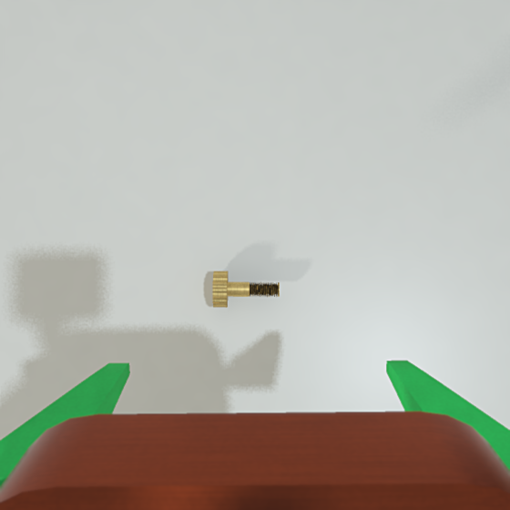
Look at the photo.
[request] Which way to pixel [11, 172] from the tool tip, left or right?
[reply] left
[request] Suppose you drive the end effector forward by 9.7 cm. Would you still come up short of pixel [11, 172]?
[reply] Yes.
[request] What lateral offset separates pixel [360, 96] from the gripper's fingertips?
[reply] Just about 6.0 cm to the right.
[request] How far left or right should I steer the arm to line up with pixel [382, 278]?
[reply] Something like 6.9 cm to the right.
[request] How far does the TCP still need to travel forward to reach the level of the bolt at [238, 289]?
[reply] 9.6 cm.
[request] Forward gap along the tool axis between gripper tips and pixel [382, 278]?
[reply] Approximately 11.3 cm.
